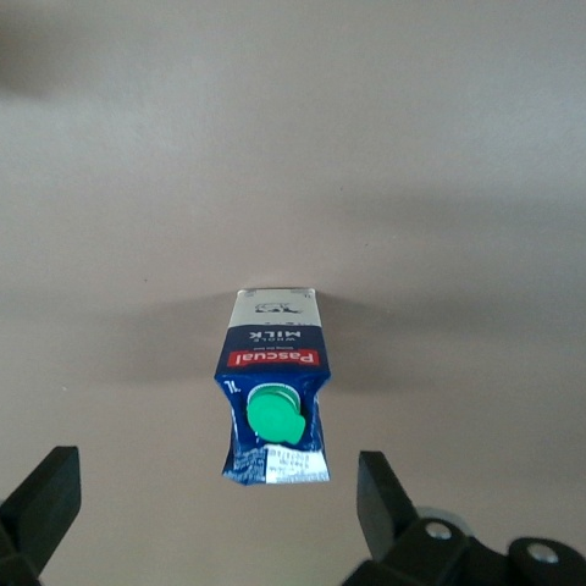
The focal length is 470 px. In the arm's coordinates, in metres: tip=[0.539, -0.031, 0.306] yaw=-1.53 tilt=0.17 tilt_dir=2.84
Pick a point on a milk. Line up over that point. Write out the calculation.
Milk: at (272, 386)
Where the gripper would land: (256, 283)
Gap right in the picture ≈ 0.018 m
Gap up in the picture ≈ -0.022 m
Picture right, in the arm's axes = (cos(yaw), sin(yaw)) = (cos(-1.53), sin(-1.53)) = (0.041, -0.999)
Picture up, in the arm's axes = (-sin(yaw), cos(yaw)) = (0.999, 0.041)
Move = gap right · picture right + gap up · picture up = 0.018 · (0.041, -0.999) + (-0.022) · (0.999, 0.041) = (-0.021, -0.019) m
Goal = tip + move = (0.539, -0.031) + (-0.021, -0.019) = (0.518, -0.050) m
Length of the move = √((-0.021)² + (-0.019)²) = 0.028 m
Lined up before the move (within 0.02 m)? 0.028 ≥ 0.02, so no
